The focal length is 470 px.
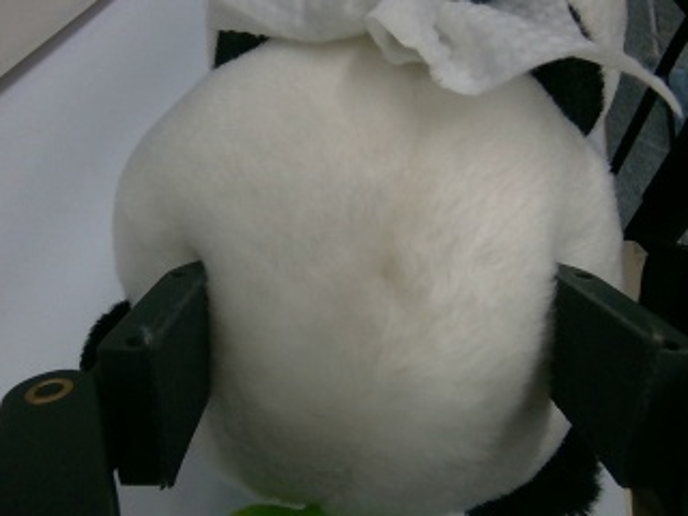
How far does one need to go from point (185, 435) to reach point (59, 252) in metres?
0.162

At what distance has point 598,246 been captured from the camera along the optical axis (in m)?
0.098

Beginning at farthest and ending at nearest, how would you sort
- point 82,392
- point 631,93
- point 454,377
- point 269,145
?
point 631,93
point 269,145
point 454,377
point 82,392

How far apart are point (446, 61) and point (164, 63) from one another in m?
0.229

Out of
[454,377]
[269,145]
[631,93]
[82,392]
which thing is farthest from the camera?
[631,93]

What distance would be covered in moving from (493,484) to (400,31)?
8.6cm

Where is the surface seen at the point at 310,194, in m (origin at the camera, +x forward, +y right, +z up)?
(0.102, -0.007, 0.014)

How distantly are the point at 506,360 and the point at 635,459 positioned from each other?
0.024 m

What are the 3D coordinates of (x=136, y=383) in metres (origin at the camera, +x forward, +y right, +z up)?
(0.066, -0.030, -0.018)

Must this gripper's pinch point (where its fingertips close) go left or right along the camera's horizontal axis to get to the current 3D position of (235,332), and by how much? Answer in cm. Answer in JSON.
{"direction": "left", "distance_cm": 2.8}

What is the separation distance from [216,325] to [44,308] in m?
0.139

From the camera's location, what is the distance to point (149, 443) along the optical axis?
6.8 cm

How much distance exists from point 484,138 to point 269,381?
6.9cm

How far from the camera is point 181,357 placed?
7.7 cm

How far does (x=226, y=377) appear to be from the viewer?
0.093 meters

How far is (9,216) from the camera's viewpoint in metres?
0.209

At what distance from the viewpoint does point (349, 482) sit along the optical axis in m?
0.087

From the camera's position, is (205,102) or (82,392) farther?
(205,102)

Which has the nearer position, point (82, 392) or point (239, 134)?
point (82, 392)

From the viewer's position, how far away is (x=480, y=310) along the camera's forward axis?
3.32 inches

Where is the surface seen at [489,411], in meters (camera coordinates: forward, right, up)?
(0.085, 0.026, -0.028)

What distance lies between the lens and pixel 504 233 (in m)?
0.088

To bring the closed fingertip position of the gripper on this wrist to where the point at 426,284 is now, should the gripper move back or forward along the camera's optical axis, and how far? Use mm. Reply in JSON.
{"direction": "back", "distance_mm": 29}

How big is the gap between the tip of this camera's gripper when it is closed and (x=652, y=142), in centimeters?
136.0

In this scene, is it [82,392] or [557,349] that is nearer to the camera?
[82,392]

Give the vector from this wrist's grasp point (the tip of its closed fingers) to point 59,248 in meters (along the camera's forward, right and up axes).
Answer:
(0.090, -0.133, 0.012)

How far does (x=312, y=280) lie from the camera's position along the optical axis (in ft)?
0.293
